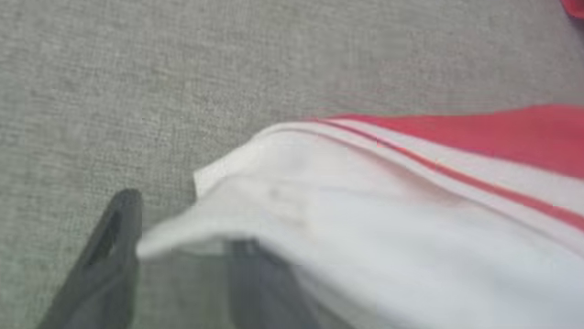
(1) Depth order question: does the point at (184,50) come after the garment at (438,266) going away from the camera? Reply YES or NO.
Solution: YES
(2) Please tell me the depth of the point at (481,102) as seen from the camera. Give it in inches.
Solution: I'd estimate 7.3 in.
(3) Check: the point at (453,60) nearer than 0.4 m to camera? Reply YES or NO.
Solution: YES
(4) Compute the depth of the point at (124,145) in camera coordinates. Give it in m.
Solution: Approximately 0.123 m.
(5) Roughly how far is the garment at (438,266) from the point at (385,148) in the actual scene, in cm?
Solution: Around 3.2 cm, point to point.
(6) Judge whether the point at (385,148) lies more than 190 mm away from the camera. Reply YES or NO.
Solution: NO
